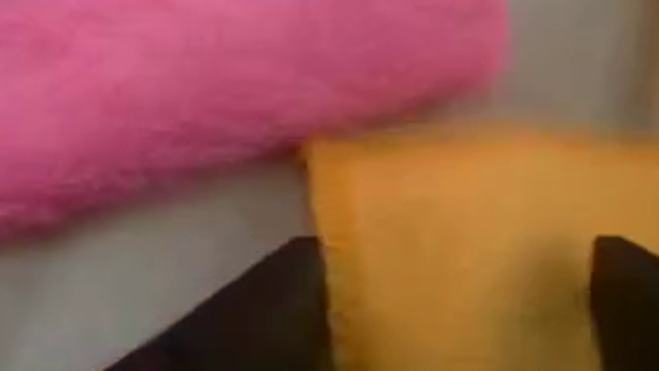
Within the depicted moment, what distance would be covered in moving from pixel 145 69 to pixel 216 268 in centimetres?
2.9

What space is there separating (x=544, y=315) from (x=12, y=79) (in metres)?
0.081

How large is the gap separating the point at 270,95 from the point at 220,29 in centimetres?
1.2

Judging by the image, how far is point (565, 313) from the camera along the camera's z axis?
0.366 ft

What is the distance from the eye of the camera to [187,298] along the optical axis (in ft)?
0.356

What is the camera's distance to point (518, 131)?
0.125 m

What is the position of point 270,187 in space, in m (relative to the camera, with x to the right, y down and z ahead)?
(-0.009, 0.000, 0.116)

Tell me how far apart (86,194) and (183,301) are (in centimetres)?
1.9

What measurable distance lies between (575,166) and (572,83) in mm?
23

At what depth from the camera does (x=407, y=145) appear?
11.9cm

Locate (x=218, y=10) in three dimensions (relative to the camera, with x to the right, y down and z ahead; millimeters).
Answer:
(-16, -26, 114)

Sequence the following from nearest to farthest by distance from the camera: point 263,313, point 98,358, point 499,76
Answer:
point 263,313
point 98,358
point 499,76

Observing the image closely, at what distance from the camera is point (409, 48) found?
117 mm

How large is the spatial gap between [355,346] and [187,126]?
38 millimetres

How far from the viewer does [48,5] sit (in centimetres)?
11.1

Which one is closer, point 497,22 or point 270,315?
point 270,315

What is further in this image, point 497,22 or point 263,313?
point 497,22

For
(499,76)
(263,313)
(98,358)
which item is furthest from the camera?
(499,76)

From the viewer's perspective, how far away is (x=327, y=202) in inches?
4.44

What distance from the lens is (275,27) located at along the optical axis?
0.373 ft

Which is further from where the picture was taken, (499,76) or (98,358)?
(499,76)

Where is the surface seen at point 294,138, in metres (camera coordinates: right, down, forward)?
(-0.005, -0.007, 0.116)

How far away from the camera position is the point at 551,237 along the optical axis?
0.376ft
